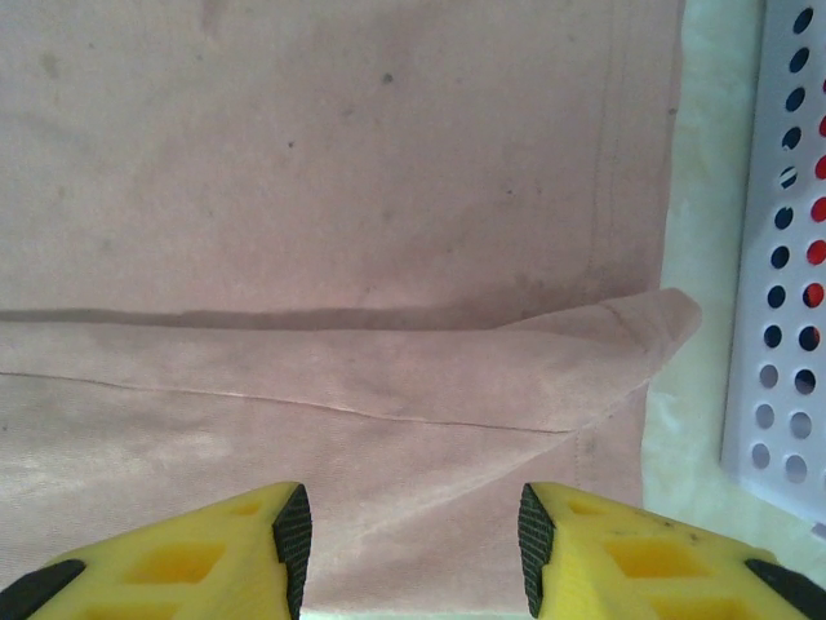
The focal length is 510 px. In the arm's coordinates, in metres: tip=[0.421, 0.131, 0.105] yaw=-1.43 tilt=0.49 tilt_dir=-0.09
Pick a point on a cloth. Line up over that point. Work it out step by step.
Cloth: pixel (414, 435)
Going straight down, the gripper lands at: (383, 419)
Error right in the image ≈ 0.012 m
Error up in the image ≈ -0.007 m
Image right, in the arm's axes = (cos(yaw), sin(yaw)) = (cos(-1.43), sin(-1.43)) = (0.140, -0.990)
Image up, in the arm's axes = (-sin(yaw), cos(yaw)) = (0.990, 0.140)
Move = error right × image right + error up × image up = 0.012 × (0.140, -0.990) + (-0.007) × (0.990, 0.140) = (-0.005, -0.013) m
Goal = tip + move = (0.421, 0.131) + (-0.005, -0.013) = (0.416, 0.118) m
Distance to move = √((-0.005)² + (-0.013)²) = 0.014 m
Already lined up (within 0.02 m)? 0.014 < 0.02, so yes
